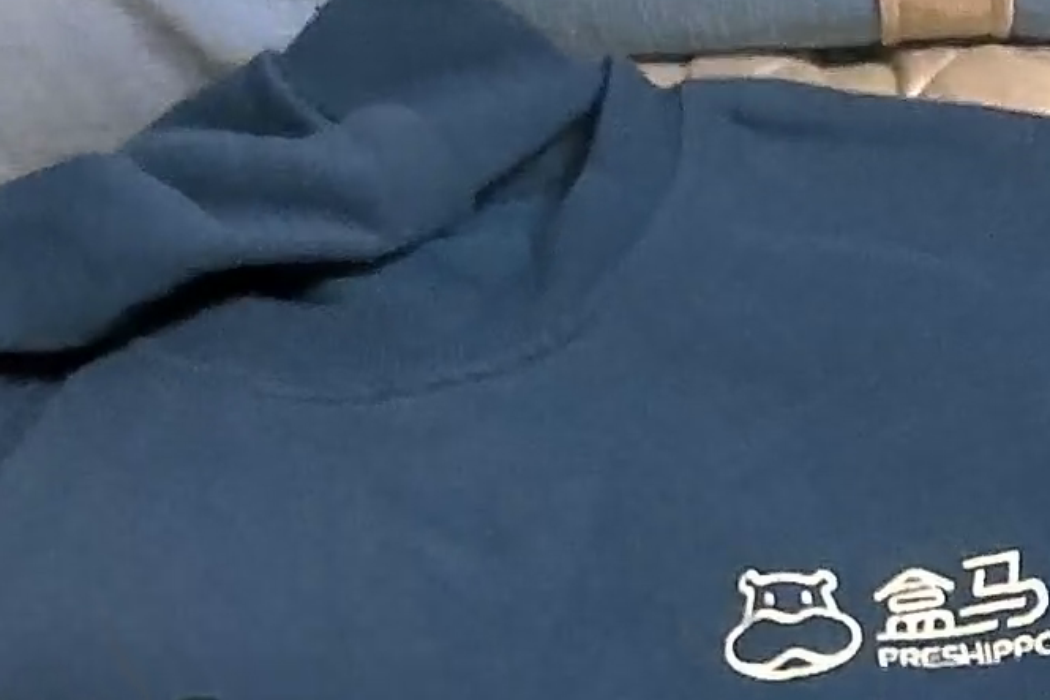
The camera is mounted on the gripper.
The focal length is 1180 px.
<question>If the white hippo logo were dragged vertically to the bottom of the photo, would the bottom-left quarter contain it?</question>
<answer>no</answer>
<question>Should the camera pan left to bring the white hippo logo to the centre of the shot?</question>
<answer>no</answer>
